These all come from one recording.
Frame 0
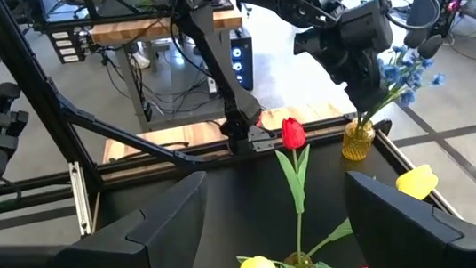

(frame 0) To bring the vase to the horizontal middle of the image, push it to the left.
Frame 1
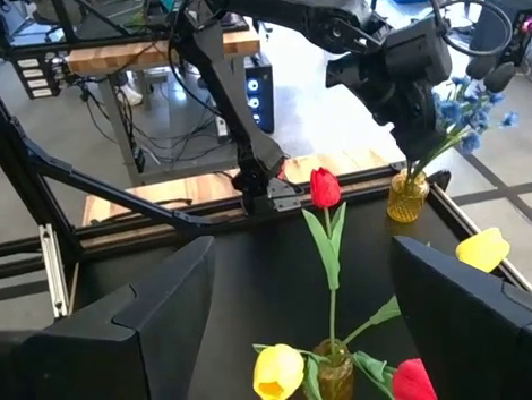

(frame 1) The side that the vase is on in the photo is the right.
